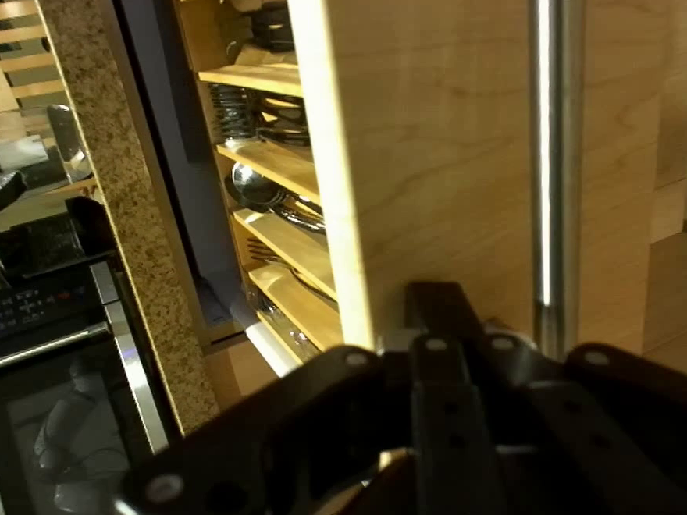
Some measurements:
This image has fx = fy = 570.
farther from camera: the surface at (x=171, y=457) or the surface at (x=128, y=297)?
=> The surface at (x=128, y=297).
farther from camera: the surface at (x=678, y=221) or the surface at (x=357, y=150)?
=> The surface at (x=678, y=221).
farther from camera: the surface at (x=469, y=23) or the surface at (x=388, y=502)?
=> The surface at (x=469, y=23).
